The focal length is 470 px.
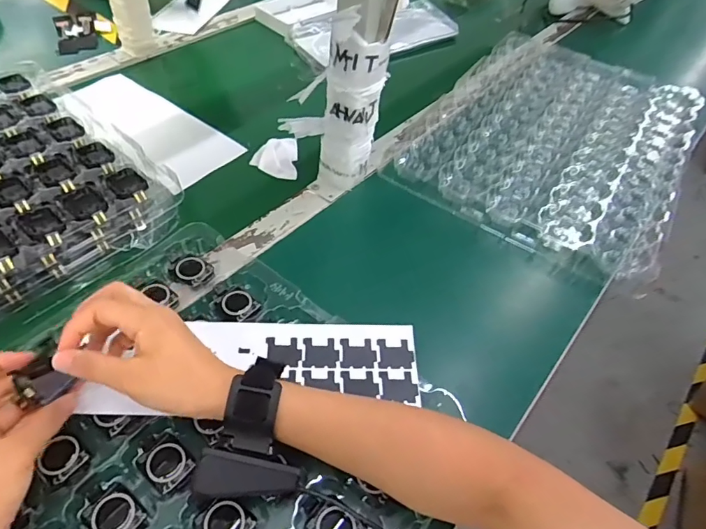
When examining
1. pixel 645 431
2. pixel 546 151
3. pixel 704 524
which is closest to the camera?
pixel 546 151

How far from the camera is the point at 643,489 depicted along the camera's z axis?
117.3 cm

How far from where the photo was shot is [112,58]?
0.721m

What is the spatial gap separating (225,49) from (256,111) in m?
0.155

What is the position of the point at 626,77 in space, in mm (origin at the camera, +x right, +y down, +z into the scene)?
(439, -301, 774)

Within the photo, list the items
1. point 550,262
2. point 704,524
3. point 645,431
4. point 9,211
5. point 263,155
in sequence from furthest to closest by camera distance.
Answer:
point 645,431 > point 704,524 > point 263,155 > point 550,262 > point 9,211

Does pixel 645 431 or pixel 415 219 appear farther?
pixel 645 431

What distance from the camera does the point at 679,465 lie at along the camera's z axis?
1250 millimetres

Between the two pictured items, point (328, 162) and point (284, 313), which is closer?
point (284, 313)

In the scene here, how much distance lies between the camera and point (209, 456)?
30.8cm

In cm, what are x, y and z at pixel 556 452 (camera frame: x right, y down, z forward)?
(51.3, 47.6, 120.5)

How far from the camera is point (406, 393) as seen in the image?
15.63 inches

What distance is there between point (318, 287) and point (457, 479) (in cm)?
42.4

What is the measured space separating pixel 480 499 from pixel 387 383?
0.118 m

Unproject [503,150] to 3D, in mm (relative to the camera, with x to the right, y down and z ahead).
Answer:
(206, -157, 653)

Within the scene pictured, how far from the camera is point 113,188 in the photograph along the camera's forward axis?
0.472 meters

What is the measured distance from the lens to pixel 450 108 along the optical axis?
0.699 meters

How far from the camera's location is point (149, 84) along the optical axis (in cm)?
75.9

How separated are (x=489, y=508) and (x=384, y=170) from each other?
16.21 inches

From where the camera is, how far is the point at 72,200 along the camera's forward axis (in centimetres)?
45.8

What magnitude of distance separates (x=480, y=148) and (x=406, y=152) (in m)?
0.104

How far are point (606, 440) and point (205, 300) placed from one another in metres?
1.221

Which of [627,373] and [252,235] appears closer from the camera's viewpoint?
[252,235]
